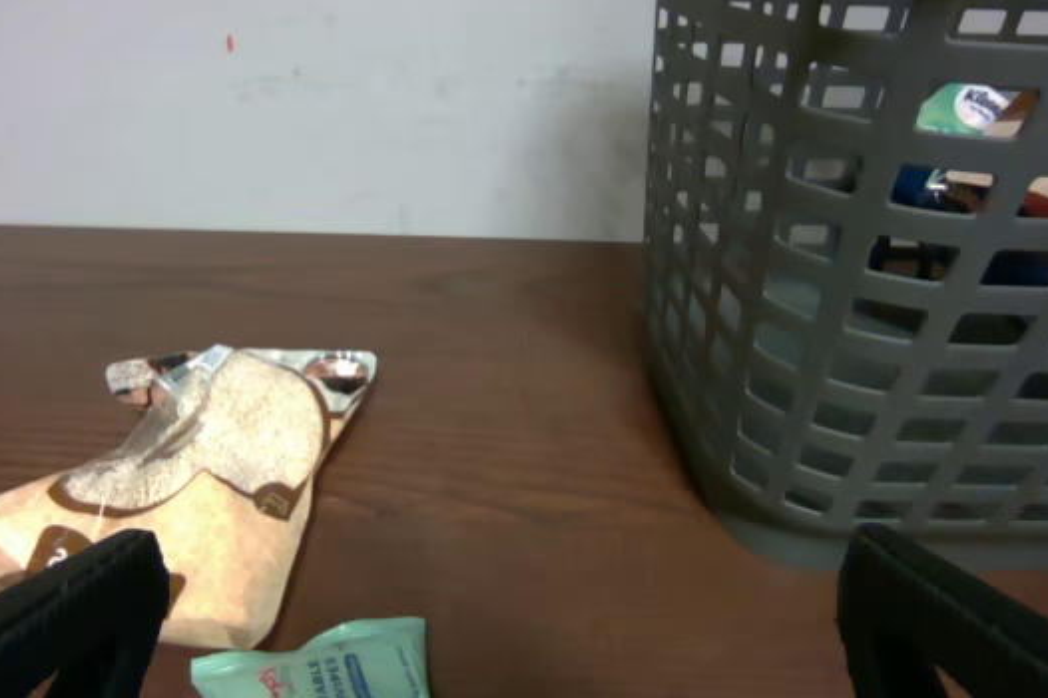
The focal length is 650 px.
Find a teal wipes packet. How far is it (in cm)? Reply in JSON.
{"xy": [361, 661], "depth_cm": 22.6}
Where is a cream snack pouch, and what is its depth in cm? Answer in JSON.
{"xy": [202, 479], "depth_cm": 31.0}
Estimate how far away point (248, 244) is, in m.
0.593
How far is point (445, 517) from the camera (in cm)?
32.4
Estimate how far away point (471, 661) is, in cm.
25.9
